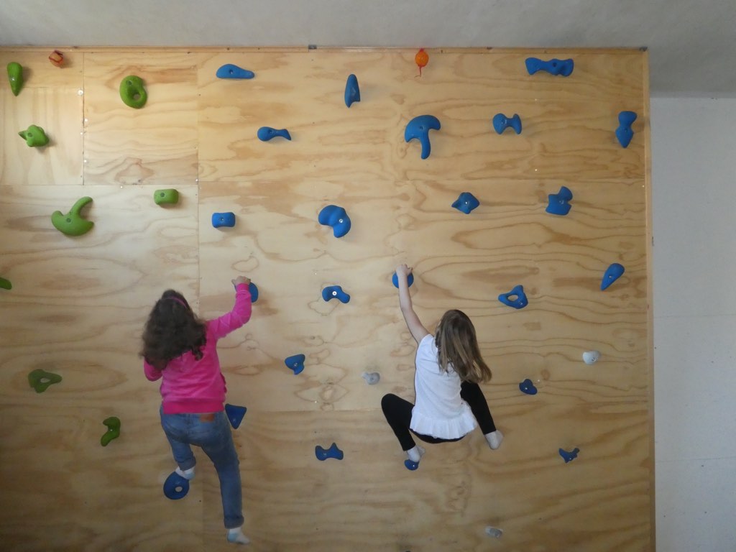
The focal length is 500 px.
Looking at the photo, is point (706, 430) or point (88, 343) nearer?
point (88, 343)

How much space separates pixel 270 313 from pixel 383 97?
1164 mm

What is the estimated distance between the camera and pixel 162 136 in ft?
7.76

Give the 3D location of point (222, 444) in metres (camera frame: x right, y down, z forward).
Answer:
(-0.62, 0.72, 2.13)

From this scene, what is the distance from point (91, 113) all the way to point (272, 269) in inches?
44.5

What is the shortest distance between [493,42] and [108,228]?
203cm

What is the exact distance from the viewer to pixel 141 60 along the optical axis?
2.38 m

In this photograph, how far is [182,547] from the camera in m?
2.36

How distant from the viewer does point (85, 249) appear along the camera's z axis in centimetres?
236

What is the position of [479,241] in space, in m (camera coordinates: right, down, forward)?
(0.54, -0.17, 2.42)

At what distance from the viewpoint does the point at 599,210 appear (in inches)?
97.3

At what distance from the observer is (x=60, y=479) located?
2.35 metres

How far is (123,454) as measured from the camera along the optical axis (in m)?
2.35

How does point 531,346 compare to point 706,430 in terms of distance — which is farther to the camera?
point 706,430

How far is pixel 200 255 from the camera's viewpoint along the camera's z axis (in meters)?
2.36

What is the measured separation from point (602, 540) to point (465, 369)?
1.28 meters

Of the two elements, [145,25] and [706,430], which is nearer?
[145,25]

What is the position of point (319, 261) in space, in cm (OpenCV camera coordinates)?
(-23, -7, 237)

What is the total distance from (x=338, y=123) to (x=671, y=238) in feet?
6.57

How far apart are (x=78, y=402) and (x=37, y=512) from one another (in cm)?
55

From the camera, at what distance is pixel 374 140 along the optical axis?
2396 millimetres
